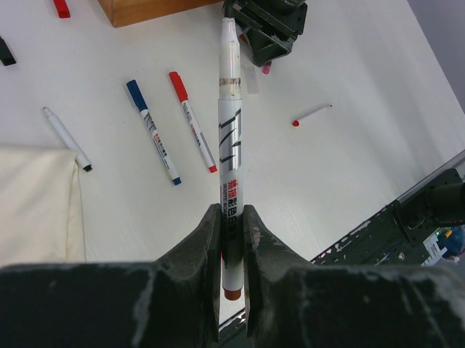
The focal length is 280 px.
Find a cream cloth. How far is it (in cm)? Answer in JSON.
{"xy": [41, 209], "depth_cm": 27.5}
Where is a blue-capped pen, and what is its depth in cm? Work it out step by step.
Location: (133, 87)
Edges: (130, 81), (177, 184)
Size in the image = √((177 - 130)² + (184 - 81)²) = 113 px
True size ≈ 13.8 cm
Depth = focal length × true size / size in the image = 280 × 13.8 / 113 = 34.2 cm
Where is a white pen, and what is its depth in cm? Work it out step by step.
Location: (52, 119)
Edges: (44, 107), (90, 170)
Size in the image = √((90 - 44)² + (170 - 107)²) = 78 px
True size ≈ 8.5 cm
Depth = focal length × true size / size in the image = 280 × 8.5 / 78 = 30.5 cm
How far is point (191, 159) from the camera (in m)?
0.359
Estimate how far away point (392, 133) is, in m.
0.511
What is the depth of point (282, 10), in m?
0.323
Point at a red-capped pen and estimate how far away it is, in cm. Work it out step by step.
Location: (175, 77)
Edges: (173, 72), (213, 172)
Size in the image = √((213 - 173)² + (172 - 72)²) = 108 px
True size ≈ 13.9 cm
Depth = focal length × true size / size in the image = 280 × 13.9 / 108 = 36.0 cm
